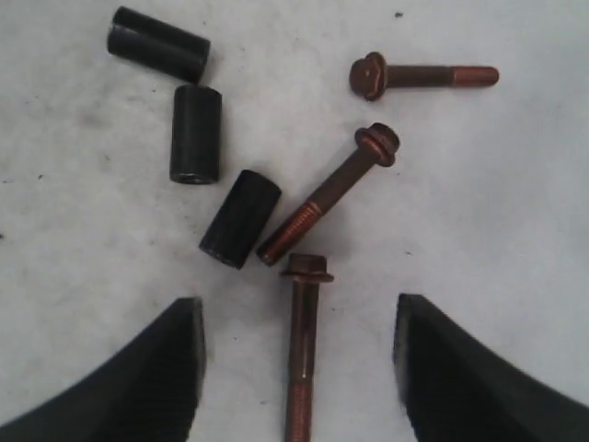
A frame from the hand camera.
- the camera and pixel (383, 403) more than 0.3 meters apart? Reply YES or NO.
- NO
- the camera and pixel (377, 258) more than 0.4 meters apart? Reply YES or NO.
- NO
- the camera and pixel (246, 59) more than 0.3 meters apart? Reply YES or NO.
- NO
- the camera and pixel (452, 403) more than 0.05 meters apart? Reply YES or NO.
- YES
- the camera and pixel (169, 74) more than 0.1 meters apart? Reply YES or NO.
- YES
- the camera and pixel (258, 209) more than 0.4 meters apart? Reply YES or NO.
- NO
